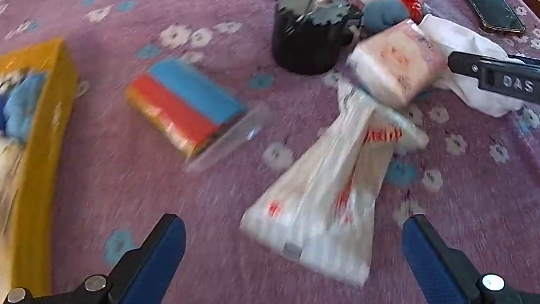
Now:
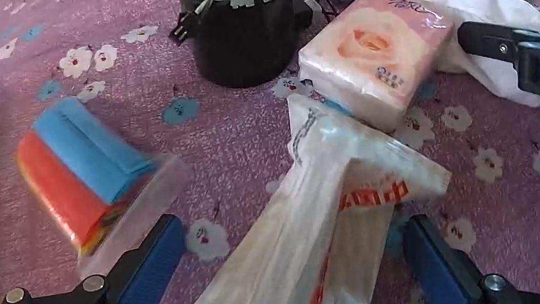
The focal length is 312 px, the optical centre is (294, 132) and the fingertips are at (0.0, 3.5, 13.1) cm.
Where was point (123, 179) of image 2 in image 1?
[229, 111]
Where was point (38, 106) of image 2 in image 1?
[138, 61]
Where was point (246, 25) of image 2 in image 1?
[316, 36]
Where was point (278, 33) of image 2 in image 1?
[332, 44]
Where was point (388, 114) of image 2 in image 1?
[397, 103]
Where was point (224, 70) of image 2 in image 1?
[296, 61]
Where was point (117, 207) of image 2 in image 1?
[222, 128]
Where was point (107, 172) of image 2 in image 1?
[218, 106]
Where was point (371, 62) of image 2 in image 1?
[396, 70]
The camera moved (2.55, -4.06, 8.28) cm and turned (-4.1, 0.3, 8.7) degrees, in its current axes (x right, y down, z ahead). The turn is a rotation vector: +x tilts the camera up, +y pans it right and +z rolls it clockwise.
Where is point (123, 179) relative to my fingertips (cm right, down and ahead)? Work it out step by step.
Same point in image 1: (229, 111)
Lens distortion: too large to triangulate
Depth by eye ≈ 11.4 cm
Right of the camera ≈ -7.1 cm
Down from the camera ≈ 1.9 cm
Offset = (right, down, depth) - fingertips = (-7.1, 1.9, 11.4) - (0.0, 3.5, 13.1) = (-7.1, -1.6, -1.7) cm
Between the fingers? no
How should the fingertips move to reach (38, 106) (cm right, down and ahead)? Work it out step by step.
Same point in image 1: (138, 61)
Lens distortion: too large to triangulate
Depth by eye ≈ 15.5 cm
Right of the camera ≈ -17.0 cm
Down from the camera ≈ -1.7 cm
Offset = (right, down, depth) - fingertips = (-17.0, -1.7, 15.5) - (0.0, 3.5, 13.1) = (-17.0, -5.2, 2.4) cm
Between the fingers? no
